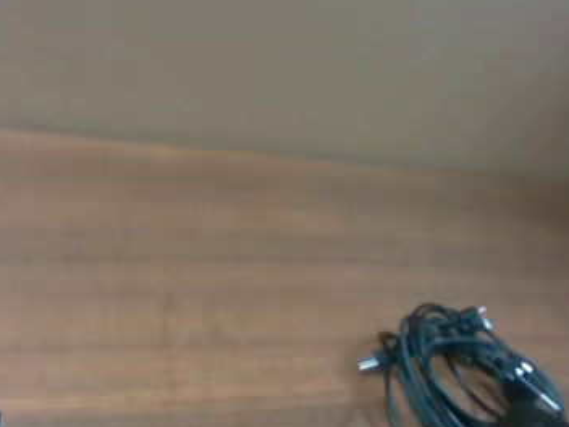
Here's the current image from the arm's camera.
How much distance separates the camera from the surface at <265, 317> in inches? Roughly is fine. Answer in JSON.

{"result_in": 15}

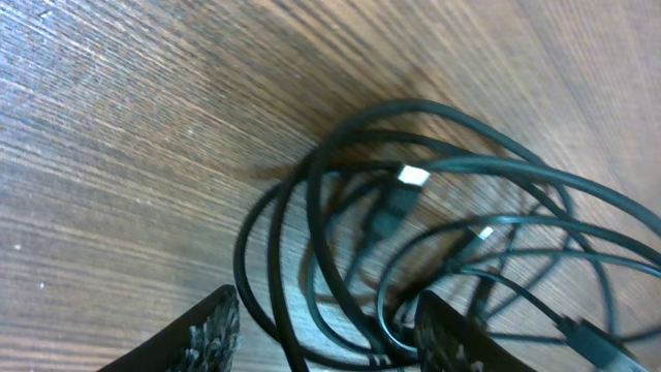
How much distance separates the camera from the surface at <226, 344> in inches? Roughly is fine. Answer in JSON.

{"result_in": 3}

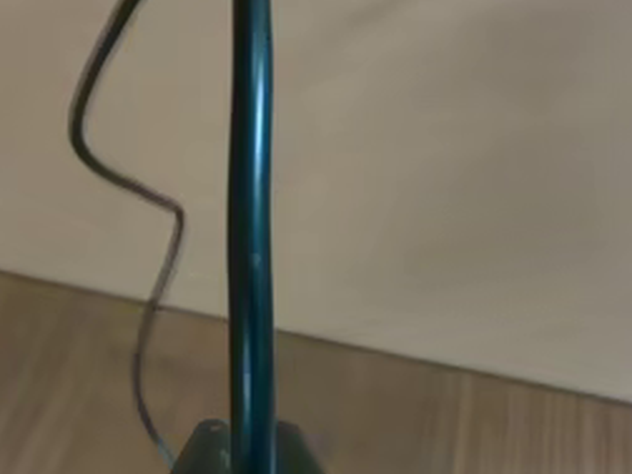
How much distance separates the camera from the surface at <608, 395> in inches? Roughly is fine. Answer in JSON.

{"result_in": 19}

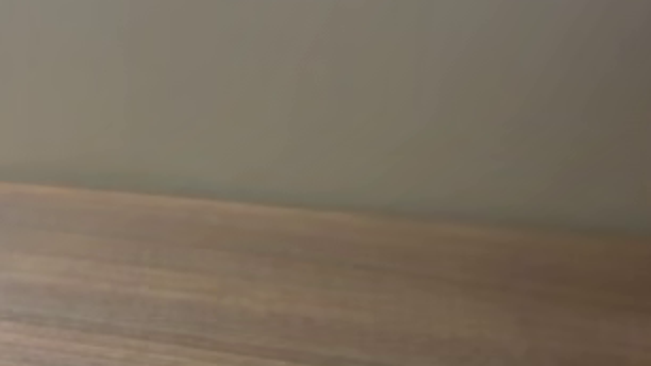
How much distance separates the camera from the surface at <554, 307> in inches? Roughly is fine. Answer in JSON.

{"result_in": 20}

